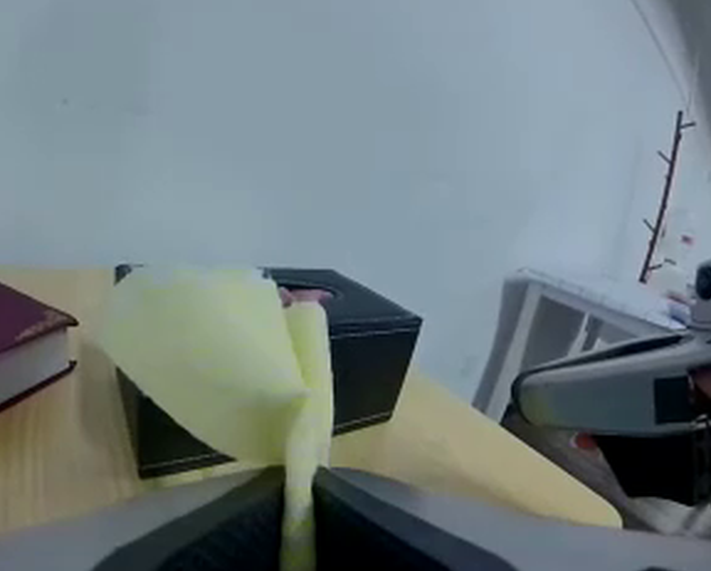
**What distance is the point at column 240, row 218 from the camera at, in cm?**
64.8

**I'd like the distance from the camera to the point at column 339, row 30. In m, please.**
0.648

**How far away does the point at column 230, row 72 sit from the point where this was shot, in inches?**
22.0

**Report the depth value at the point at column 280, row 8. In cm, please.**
56.9

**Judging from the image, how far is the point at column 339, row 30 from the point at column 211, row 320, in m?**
0.742

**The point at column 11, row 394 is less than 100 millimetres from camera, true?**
no

